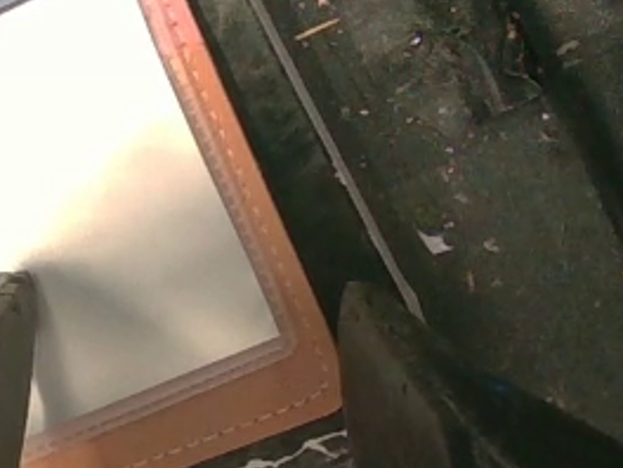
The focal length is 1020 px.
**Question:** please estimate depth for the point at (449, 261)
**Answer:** It's 160 millimeters away.

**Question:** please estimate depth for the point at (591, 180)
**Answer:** It's 159 millimeters away.

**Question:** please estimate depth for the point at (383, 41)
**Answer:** It's 151 millimeters away.

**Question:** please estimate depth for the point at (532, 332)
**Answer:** It's 164 millimeters away.

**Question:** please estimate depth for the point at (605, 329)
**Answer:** It's 164 millimeters away.

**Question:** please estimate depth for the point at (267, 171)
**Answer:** It's 149 millimeters away.

